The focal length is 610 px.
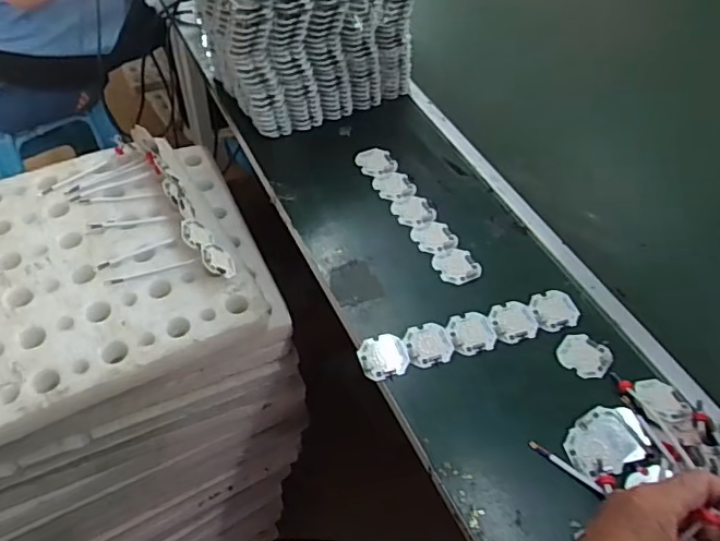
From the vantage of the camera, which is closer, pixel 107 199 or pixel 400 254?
pixel 400 254

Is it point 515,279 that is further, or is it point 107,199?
point 107,199

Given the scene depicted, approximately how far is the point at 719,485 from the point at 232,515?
86.4cm

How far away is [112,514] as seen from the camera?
34.40 inches

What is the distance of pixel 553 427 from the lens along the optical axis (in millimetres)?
558

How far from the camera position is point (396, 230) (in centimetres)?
71.5

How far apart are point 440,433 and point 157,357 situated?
0.31 meters

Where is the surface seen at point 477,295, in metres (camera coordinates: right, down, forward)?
(0.128, 0.027, 0.660)

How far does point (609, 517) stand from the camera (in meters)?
0.35

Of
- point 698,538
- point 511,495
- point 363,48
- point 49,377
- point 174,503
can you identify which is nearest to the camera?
point 698,538

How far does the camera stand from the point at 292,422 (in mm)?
923

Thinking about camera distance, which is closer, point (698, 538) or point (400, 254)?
point (698, 538)

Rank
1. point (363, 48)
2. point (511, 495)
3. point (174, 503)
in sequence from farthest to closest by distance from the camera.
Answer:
point (174, 503), point (363, 48), point (511, 495)

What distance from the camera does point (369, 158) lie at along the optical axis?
785mm

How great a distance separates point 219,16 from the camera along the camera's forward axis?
71.2 cm

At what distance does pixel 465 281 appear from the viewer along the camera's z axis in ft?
2.19

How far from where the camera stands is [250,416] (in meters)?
0.84

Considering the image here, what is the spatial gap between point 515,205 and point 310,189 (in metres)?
0.25

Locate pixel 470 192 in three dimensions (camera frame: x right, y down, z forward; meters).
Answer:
(0.137, -0.097, 0.751)

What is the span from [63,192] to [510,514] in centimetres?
66.2

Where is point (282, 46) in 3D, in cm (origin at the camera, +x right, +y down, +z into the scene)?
(-9.2, -26.4, 71.2)

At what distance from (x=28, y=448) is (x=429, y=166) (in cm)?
57.4

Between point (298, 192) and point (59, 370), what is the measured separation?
33.0 centimetres
